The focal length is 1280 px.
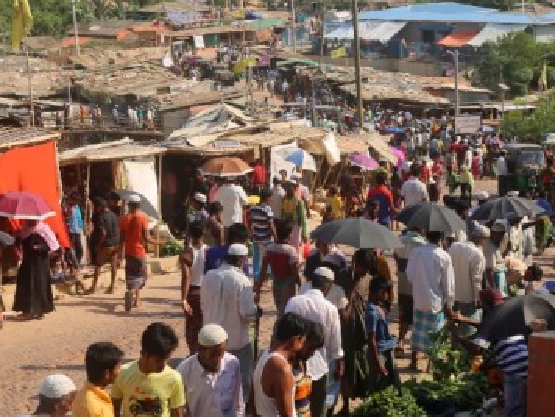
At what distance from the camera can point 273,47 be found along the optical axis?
6554 centimetres

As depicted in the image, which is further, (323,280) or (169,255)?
(169,255)

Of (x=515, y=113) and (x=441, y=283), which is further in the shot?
(x=515, y=113)

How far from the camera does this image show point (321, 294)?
8.57 m

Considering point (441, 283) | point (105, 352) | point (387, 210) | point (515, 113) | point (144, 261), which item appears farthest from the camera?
point (515, 113)

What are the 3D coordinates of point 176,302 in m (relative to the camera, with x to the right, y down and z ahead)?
(-1.14, 1.06, 14.51)

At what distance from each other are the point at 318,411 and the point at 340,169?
621 inches

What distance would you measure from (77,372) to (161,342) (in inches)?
202

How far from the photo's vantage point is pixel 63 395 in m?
5.69

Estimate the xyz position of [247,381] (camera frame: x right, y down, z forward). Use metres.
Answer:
(-0.22, 1.26, 9.33)

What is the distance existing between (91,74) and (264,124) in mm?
14937

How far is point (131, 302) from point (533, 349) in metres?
7.14

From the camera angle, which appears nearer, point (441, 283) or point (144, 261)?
point (441, 283)

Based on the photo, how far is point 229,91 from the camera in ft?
112

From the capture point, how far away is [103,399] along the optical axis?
240 inches

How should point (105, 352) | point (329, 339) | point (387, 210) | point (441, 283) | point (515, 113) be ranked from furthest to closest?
point (515, 113)
point (387, 210)
point (441, 283)
point (329, 339)
point (105, 352)

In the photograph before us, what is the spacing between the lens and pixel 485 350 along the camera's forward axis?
29.6ft

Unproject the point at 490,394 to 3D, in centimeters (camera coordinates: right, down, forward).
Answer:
(156, 136, 941)

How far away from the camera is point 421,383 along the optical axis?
9662 millimetres

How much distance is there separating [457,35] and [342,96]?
19862mm

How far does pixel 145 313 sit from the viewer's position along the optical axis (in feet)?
45.5

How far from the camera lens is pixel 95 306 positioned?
1421 cm

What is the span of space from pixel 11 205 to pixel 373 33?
5737 cm
